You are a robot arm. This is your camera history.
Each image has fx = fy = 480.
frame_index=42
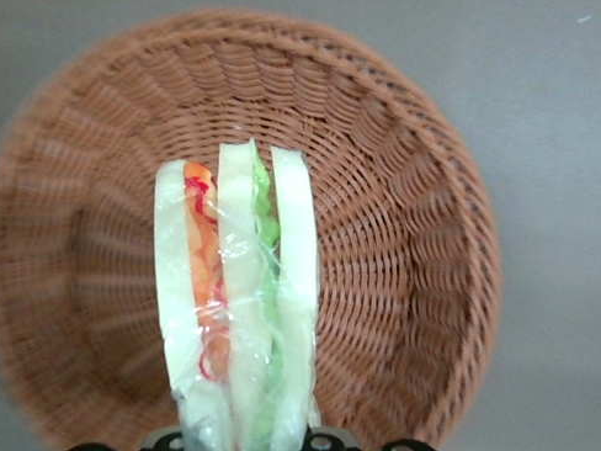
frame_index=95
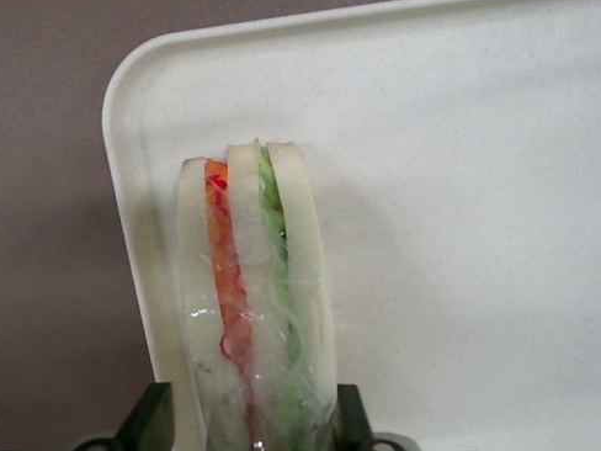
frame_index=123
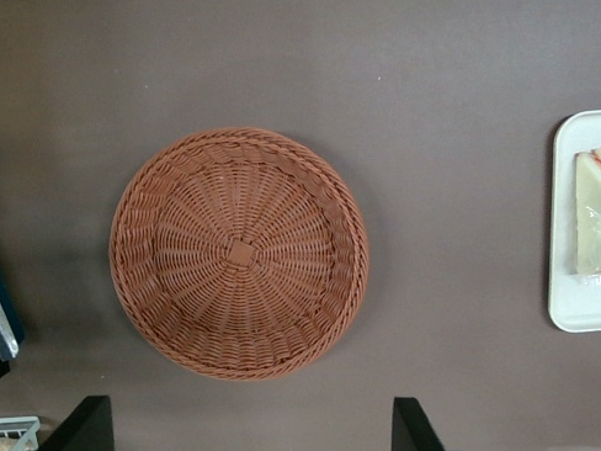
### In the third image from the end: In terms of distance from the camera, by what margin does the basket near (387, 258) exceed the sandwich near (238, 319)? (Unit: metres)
0.173 m

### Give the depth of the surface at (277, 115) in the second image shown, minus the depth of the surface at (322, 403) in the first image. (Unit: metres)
-0.108 m

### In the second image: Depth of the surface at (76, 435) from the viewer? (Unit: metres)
0.230 m

